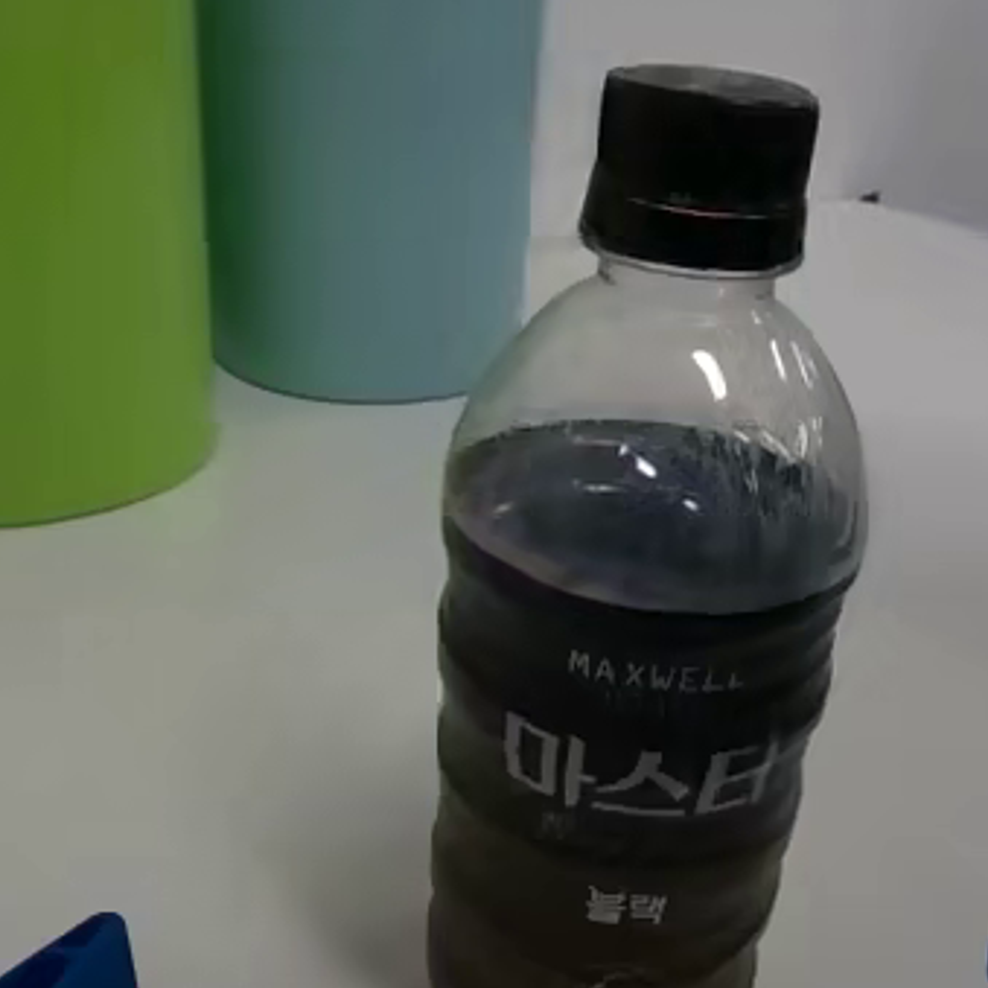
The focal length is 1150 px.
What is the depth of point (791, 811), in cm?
20.4
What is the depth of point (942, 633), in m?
0.386
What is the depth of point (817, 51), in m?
0.826
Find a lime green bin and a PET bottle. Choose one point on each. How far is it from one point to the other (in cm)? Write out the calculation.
Lime green bin: at (27, 147), depth ≈ 34.3 cm
PET bottle: at (642, 639), depth ≈ 16.4 cm
Gap in the image plane ≈ 22.7 cm
Depth gap = 34.3 - 16.4 = 17.9 cm
Total distance = sqrt(gap in the image plane^2 + depth gap^2) = sqrt(22.7^2 + 17.9^2) = 28.9 cm
